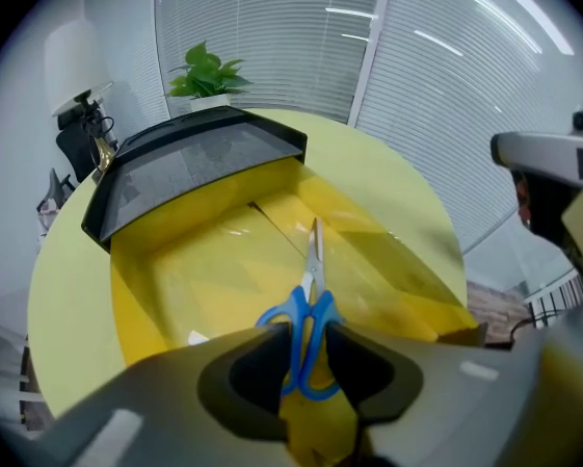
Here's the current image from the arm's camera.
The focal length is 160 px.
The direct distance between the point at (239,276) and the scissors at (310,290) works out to 2.5 inches.
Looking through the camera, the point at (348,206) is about 5.5 inches away.
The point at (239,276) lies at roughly 5.1 inches from the camera.
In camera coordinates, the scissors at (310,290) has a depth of 5.1 inches.
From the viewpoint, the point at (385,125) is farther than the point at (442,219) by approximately 12.6 inches.
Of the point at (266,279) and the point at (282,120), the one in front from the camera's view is the point at (266,279).
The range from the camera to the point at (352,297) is 4.8 inches.
